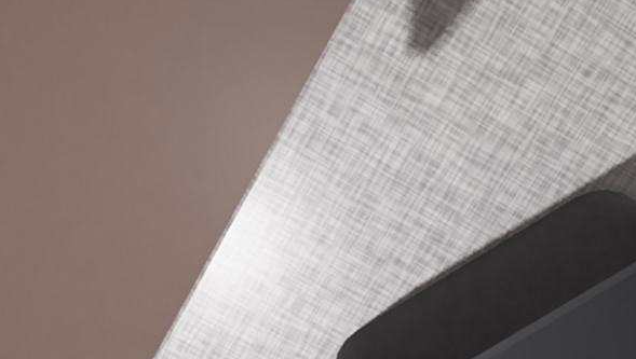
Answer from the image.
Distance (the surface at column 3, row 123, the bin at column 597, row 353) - 0.962 m
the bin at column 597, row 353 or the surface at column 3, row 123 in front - the bin at column 597, row 353
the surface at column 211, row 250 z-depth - 1.023 m
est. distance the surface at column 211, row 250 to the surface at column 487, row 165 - 0.787 m
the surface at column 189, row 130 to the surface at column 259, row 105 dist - 0.120 m
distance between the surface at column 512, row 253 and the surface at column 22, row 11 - 0.921 m
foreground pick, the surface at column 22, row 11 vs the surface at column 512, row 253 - the surface at column 512, row 253
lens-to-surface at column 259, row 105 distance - 0.969 m
